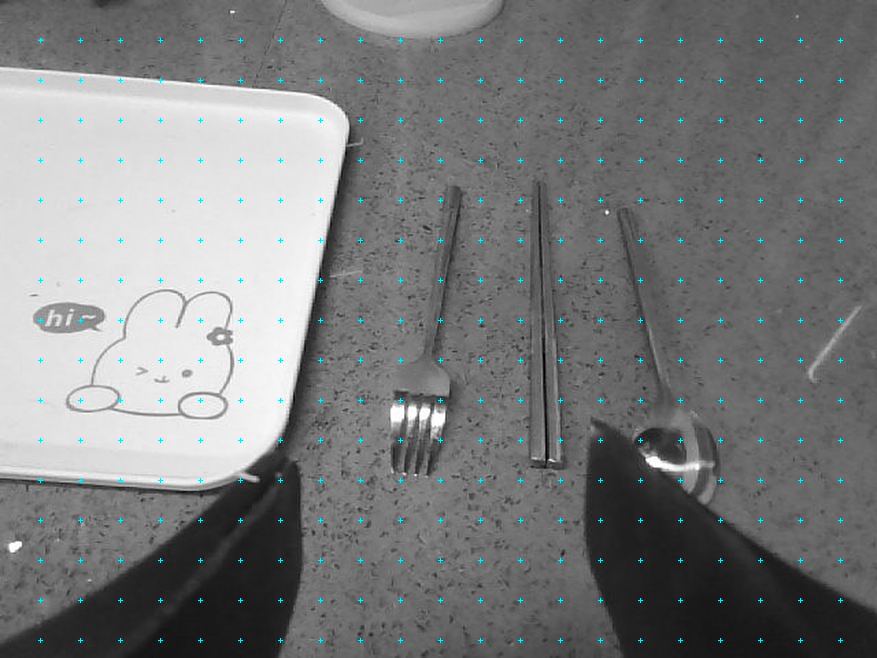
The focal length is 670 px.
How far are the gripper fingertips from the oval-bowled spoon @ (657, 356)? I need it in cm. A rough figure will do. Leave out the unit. 23
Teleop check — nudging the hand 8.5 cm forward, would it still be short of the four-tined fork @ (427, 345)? Yes.
